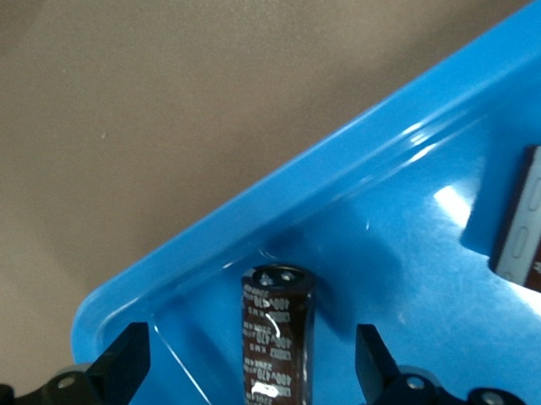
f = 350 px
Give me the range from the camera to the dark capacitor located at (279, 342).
Roughly 12.9 cm.
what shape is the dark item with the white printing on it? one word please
cylinder
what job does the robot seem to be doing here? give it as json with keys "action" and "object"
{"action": "picking up", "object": "dark capacitor"}
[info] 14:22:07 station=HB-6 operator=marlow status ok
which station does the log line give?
station HB-6
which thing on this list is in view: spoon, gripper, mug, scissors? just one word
gripper
